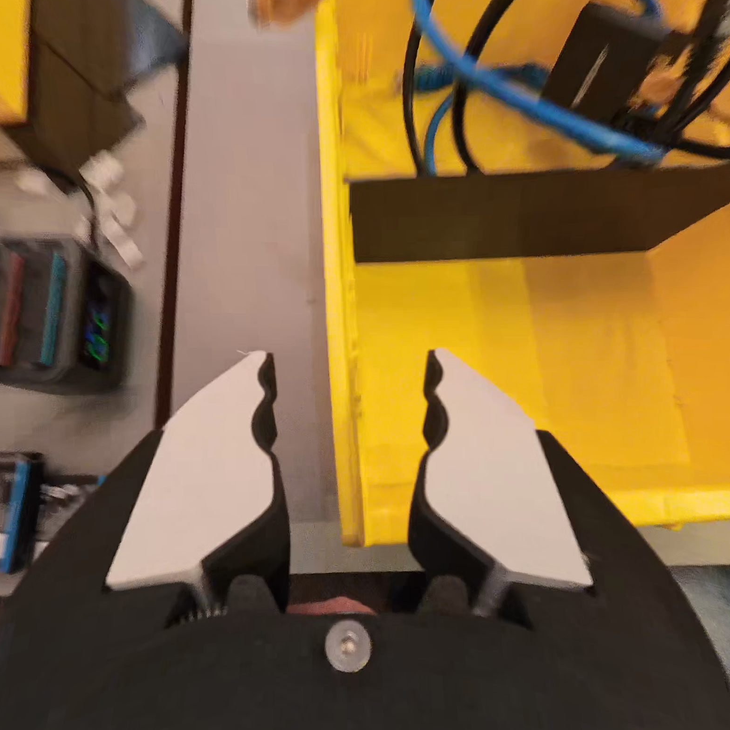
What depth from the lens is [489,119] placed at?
0.260 metres

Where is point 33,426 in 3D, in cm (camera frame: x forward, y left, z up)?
(21.5, 19.9, -3.7)

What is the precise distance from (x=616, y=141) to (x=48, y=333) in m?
0.257

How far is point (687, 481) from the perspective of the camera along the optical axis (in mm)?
208

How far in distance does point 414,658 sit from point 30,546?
24.8 centimetres

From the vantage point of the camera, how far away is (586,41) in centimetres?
19.6

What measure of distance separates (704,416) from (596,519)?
0.662 ft

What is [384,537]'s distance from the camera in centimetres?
14.9

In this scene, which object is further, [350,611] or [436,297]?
[436,297]

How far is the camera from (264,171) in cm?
24.6

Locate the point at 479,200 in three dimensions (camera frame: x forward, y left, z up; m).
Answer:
(0.181, -0.052, 0.075)

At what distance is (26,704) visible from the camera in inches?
1.71

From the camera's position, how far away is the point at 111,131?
25.6 centimetres

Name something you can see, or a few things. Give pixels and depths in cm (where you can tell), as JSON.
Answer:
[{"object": "blue cord", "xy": [509, 94]}, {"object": "black switch", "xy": [601, 55], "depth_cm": 19.5}, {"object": "yellow bin", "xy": [534, 372], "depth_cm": 22.6}, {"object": "black charger case", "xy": [37, 313], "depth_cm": 17.6}, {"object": "black divider", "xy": [534, 216], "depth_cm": 19.8}]

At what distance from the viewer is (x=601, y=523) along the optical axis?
6.9 centimetres

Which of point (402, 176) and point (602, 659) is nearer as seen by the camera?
point (602, 659)

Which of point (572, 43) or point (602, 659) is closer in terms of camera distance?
point (602, 659)

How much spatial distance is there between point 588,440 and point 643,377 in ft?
0.168
